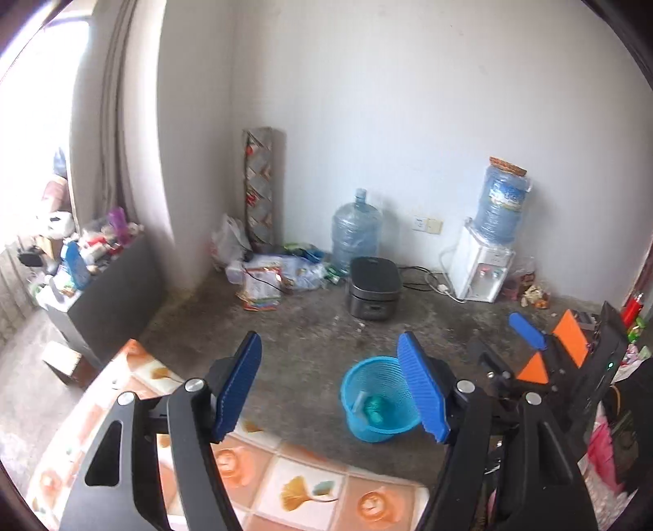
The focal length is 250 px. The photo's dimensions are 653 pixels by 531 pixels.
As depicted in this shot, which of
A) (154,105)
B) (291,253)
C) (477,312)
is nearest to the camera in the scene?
(154,105)

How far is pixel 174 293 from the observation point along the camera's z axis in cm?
121.7

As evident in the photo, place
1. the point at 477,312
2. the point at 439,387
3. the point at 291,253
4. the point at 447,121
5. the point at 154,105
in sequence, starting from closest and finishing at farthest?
the point at 439,387
the point at 154,105
the point at 447,121
the point at 477,312
the point at 291,253

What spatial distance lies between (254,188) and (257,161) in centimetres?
15.9

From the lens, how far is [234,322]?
3.591 feet

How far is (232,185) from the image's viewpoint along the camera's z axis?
4.684 feet

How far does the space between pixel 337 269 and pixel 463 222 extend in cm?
80.6

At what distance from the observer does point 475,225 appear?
120.8 centimetres

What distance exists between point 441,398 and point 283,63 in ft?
5.127

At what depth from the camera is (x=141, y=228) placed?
0.951 meters

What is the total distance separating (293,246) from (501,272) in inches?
50.58

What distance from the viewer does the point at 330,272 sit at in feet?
4.494

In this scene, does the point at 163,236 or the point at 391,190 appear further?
the point at 391,190

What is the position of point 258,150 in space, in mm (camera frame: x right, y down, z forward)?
(-366, -658, 1180)

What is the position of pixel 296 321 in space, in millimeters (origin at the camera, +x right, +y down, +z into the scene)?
(-140, 213, 1131)

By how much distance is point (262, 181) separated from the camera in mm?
1298

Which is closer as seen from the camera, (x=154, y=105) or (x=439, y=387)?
(x=439, y=387)

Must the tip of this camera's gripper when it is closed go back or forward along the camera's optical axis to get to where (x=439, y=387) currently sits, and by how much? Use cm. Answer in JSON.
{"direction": "back", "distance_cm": 5.3}

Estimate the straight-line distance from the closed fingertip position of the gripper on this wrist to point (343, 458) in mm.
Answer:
745

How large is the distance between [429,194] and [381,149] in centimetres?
36.5

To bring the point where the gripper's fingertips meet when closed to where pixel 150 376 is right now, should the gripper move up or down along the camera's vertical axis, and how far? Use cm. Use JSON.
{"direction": "down", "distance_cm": 14.8}

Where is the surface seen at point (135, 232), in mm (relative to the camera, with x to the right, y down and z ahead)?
(-904, -199, 918)

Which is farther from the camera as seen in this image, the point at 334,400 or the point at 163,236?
the point at 163,236

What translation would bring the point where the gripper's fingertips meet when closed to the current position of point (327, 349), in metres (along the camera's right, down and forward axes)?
(0.000, 0.276, 0.878)

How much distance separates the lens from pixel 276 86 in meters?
1.101

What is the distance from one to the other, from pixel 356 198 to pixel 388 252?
0.453 meters

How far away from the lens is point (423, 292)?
4.439 ft
